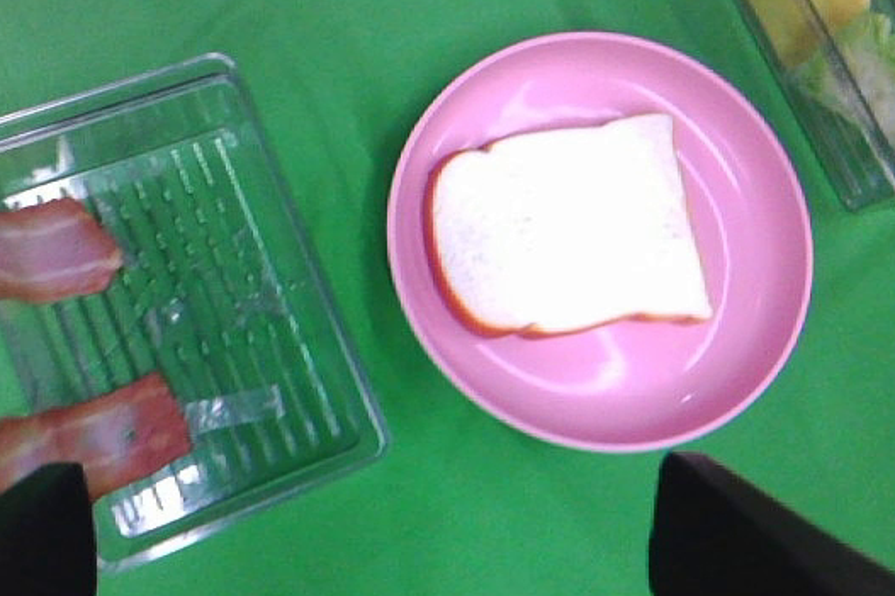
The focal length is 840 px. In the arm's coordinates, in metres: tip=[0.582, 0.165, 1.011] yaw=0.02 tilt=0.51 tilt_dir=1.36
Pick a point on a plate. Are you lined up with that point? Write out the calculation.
Plate: at (620, 386)
Where the gripper would land: (283, 440)
Offset right in the image: about 0.167 m
Offset up in the image: about 0.028 m
Image right, in the arm's axes = (cos(yaw), sin(yaw)) = (cos(0.02), sin(0.02)) = (1.000, 0.020)
Image up, in the arm's axes = (-sin(yaw), cos(yaw)) = (-0.020, 1.000)
Move = offset right * image right + offset up * image up = 0.167 * (1.000, 0.020) + 0.028 * (-0.020, 1.000) = (0.166, 0.031) m
Target = tip + move = (0.582, 0.165) + (0.166, 0.031) = (0.748, 0.196) m
Length of the move = sqrt(0.166^2 + 0.031^2) = 0.169 m
Lined up (within 0.02 m)? 0.169 >= 0.02, so no
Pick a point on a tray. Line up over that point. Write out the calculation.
Tray: at (216, 304)
Where the gripper would land: (283, 440)
Offset right in the image: about -0.034 m
Offset up in the image: about 0.064 m
Image right, in the arm's axes = (cos(yaw), sin(yaw)) = (cos(0.02), sin(0.02)) = (1.000, 0.020)
Image up, in the arm's axes = (-sin(yaw), cos(yaw)) = (-0.020, 1.000)
Move = offset right * image right + offset up * image up = -0.034 * (1.000, 0.020) + 0.064 * (-0.020, 1.000) = (-0.035, 0.063) m
Target = tip + move = (0.582, 0.165) + (-0.035, 0.063) = (0.547, 0.228) m
Length of the move = sqrt((-0.035)^2 + 0.063^2) = 0.072 m
Lined up already (within 0.02 m)? 0.072 >= 0.02, so no
